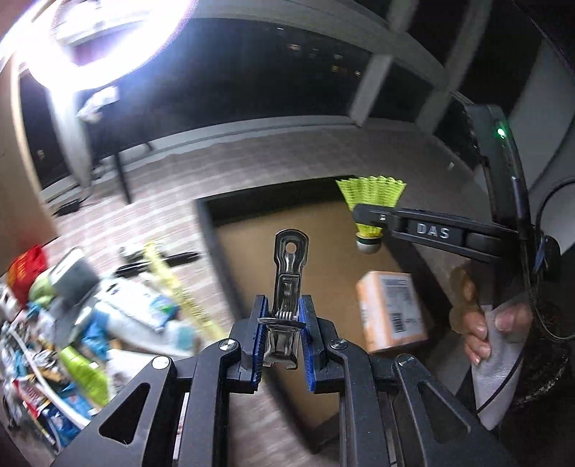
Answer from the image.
- the orange carton or point (340, 290) farther away: Point (340, 290)
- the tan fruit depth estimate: Not found
- point (341, 380) range from camera: 0.064 m
- the box at (324, 230) distance from viewpoint: 0.408 m
